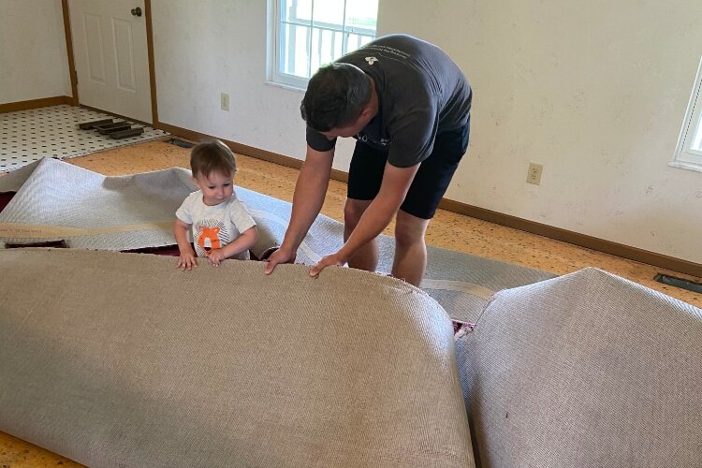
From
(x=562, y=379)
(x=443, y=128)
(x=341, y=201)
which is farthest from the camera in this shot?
(x=341, y=201)

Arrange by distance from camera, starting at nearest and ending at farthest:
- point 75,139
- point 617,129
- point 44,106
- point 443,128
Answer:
point 443,128, point 617,129, point 75,139, point 44,106

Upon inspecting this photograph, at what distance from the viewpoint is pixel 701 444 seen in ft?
3.19

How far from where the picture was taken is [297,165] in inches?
150

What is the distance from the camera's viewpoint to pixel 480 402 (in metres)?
1.24

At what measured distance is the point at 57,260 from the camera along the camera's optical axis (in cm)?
154

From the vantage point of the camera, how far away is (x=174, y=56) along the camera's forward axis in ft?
13.6

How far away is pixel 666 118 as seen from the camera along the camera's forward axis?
8.48ft

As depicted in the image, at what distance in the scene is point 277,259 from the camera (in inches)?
58.4

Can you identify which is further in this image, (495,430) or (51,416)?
(51,416)

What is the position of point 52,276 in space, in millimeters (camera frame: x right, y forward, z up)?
(-768, 1501, -110)

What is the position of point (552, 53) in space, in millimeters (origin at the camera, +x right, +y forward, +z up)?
(953, 2754, 851)

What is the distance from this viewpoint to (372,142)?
166 centimetres

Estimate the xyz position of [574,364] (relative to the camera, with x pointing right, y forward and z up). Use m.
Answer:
(0.42, 1.09, -0.24)

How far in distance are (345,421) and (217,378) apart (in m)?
0.31

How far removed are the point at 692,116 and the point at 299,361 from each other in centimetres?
221

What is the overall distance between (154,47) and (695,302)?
375 cm

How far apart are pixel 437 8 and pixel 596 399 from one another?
2403mm

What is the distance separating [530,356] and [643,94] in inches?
75.8

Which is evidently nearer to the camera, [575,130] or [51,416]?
[51,416]

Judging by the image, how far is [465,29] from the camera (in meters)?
2.93

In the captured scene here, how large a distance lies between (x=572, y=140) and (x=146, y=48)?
10.2 feet

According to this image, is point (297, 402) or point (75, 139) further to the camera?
point (75, 139)
